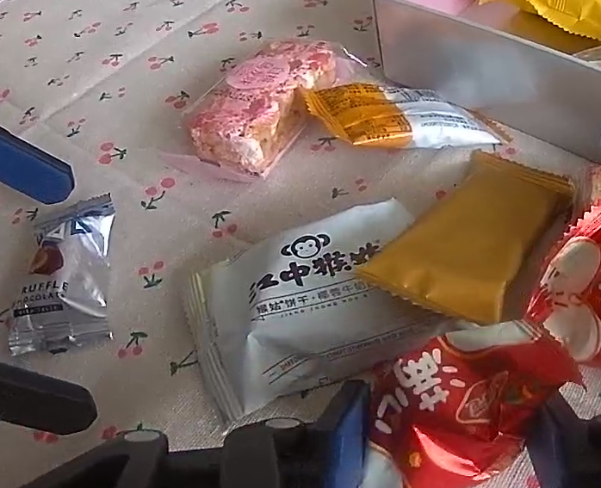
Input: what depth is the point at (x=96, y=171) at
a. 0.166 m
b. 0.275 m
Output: b
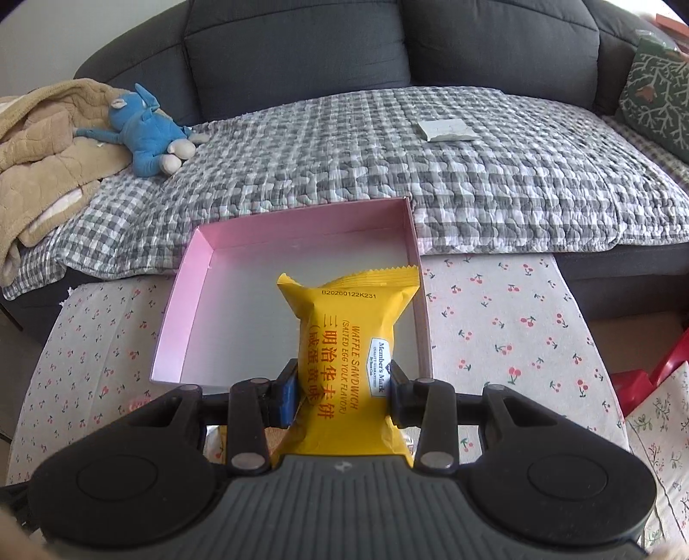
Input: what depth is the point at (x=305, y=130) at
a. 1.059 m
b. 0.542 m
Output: b
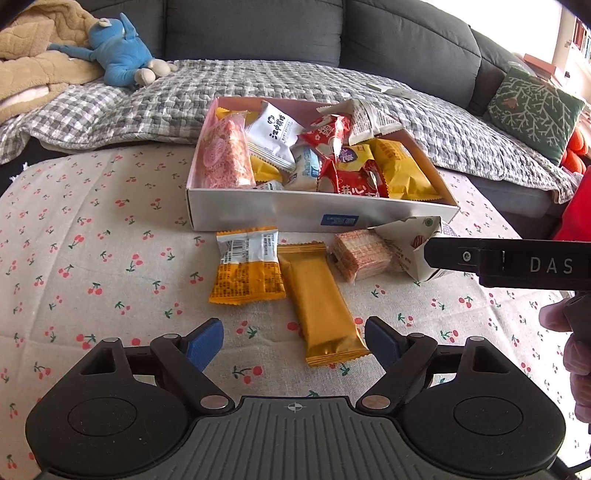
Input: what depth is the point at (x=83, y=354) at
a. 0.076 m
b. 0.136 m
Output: b
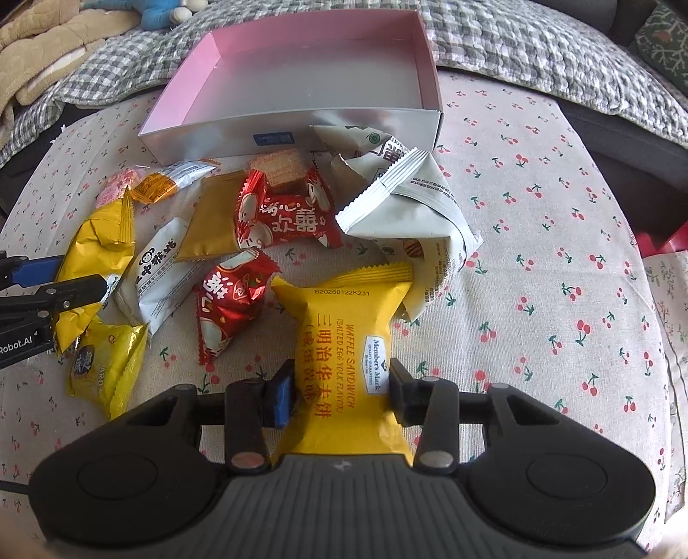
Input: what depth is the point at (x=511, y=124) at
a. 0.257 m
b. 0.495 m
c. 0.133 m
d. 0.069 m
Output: a
